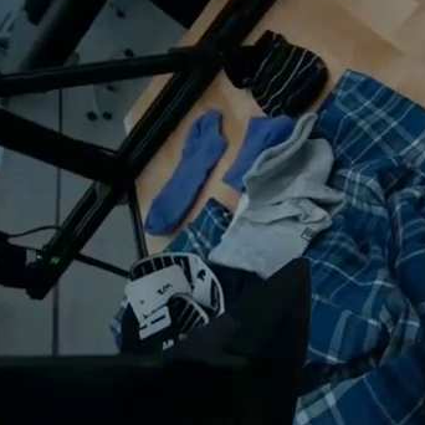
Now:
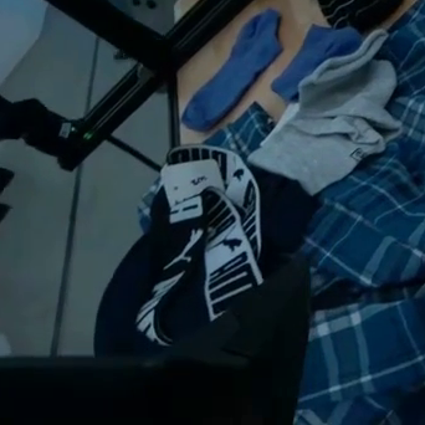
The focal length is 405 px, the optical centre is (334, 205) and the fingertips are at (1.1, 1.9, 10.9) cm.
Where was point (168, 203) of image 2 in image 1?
[136, 319]
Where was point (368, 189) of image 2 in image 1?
[320, 267]
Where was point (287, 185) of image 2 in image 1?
[247, 279]
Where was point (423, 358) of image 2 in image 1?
out of view
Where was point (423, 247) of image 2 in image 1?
[376, 316]
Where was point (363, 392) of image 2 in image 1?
out of view
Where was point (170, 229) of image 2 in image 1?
[142, 345]
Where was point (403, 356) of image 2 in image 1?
out of view
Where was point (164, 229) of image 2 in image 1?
[136, 345]
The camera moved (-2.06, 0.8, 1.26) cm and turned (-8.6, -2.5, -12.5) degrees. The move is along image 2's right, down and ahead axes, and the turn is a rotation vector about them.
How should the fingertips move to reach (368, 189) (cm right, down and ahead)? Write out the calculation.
Same point in image 1: (320, 267)
Lens distortion: small
With the camera's turn undone = (320, 267) rotated by (8.6, 2.5, 12.5) degrees = (331, 204)
Shift in x = 331 - 368 = -37 px
Pixels from centre = 331 - 334 = -3 px
Depth = (focal length · move right - pixels from centre · move ahead) / shift = (405 · (-2.06) - (-3) · 1.26) / (-37) = (-834.3 - (-3.78)) / (-37) = -830.52 / (-37) = 22.4 cm
Right of the camera = (x - centre x) · depth / focal length = (368 - 334) · 22.4 / 405 = 1.9 cm
Down from the camera = (y - centre y) · depth / focal length = (189 - 205) · 22.4 / 405 = -0.9 cm
Offset = (right, down, depth) - fingertips = (1.9, -0.9, 22.4) - (1.1, 1.9, 10.9) = (0.8, -2.8, 11.5) cm
Between the fingers? no
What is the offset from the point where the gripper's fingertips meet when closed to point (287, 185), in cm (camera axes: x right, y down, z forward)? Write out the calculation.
Same point in image 1: (247, 279)
Lens distortion: small
With the camera's turn undone = (247, 279) rotated by (8.6, 2.5, 12.5) degrees = (259, 199)
Shift in x = 259 - 287 = -28 px
Pixels from centre = 259 - 334 = -75 px
Depth = (focal length · move right - pixels from centre · move ahead) / shift = (405 · (-2.06) - (-75) · 1.26) / (-28) = (-834.3 - (-94.5)) / (-28) = -739.8 / (-28) = 26.4 cm
Right of the camera = (x - centre x) · depth / focal length = (287 - 334) · 26.4 / 405 = -3.1 cm
Down from the camera = (y - centre y) · depth / focal length = (185 - 205) · 26.4 / 405 = -1.3 cm
Offset = (right, down, depth) - fingertips = (-3.1, -1.3, 26.4) - (1.1, 1.9, 10.9) = (-4.2, -3.2, 15.5) cm
Between the fingers? no
